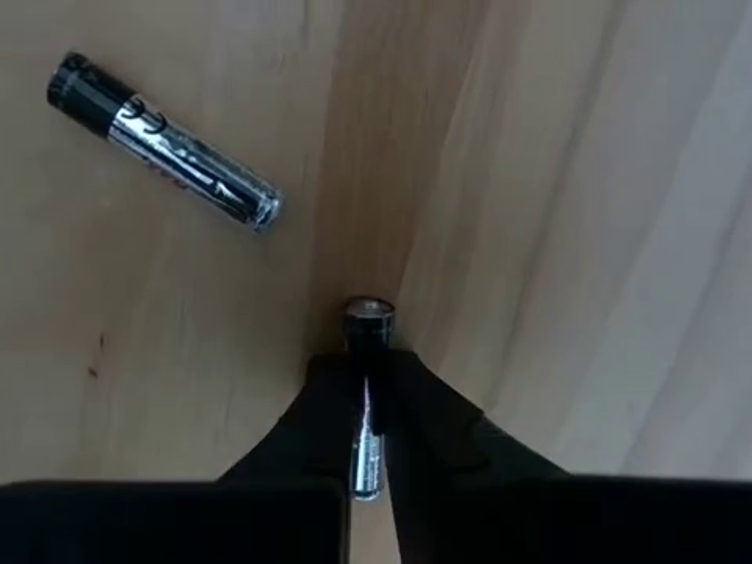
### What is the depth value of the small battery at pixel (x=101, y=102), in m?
I'd estimate 0.081 meters.

